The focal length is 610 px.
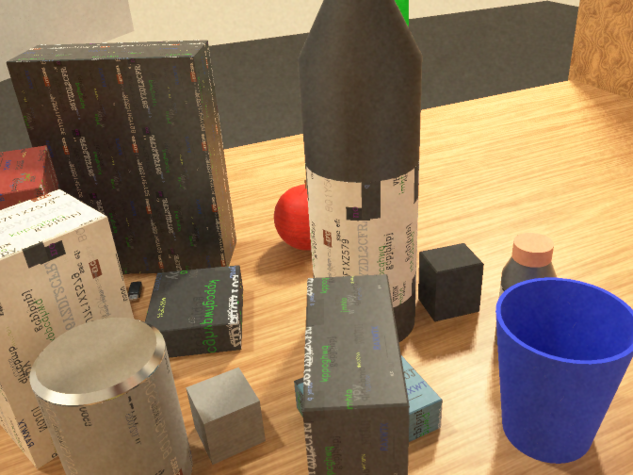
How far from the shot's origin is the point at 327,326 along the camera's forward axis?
0.255 meters

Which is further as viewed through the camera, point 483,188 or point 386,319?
point 483,188

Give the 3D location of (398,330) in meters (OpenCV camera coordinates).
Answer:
(0.069, 0.078, 0.511)

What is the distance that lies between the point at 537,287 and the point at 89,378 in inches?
11.35

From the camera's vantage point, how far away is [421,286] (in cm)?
55.3

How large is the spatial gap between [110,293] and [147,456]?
0.382 ft

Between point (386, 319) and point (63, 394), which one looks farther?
point (63, 394)

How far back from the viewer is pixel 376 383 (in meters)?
0.224

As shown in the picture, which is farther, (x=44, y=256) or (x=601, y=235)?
(x=601, y=235)

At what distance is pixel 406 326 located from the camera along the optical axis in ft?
1.696

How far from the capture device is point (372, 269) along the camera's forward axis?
1.543 feet

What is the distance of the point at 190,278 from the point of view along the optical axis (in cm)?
57.0

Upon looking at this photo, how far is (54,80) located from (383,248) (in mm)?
319

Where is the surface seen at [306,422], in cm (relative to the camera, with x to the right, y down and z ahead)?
(-0.3, 6.6, 21.8)

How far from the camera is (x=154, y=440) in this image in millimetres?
364

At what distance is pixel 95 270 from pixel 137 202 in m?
0.193

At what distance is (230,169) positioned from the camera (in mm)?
857
